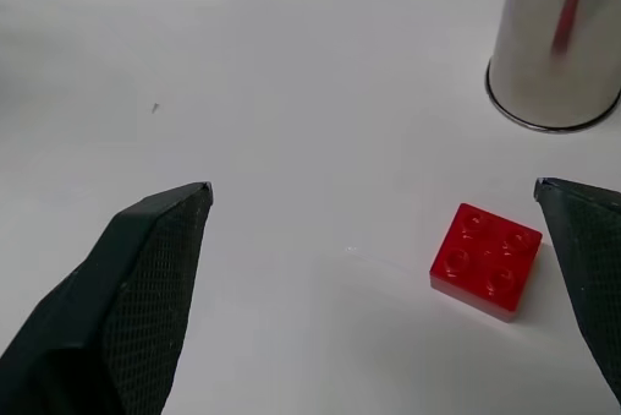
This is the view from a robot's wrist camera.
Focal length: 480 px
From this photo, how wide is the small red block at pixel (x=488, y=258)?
3.1 centimetres
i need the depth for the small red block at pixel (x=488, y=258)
17.0 centimetres
